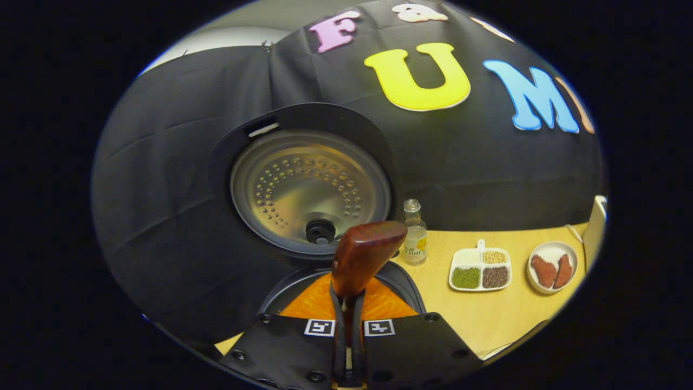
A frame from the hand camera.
Where in the image do you see the rice cooker, and how far from the camera (in metres)?
=> x=303, y=184, 0.18 m
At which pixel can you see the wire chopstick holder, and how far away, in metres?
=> Not in this picture
whats closer to the camera the point at x=260, y=117 or the point at x=408, y=213
=> point at x=260, y=117
Give the pixel coordinates of the small bottle.
=> x=414, y=238
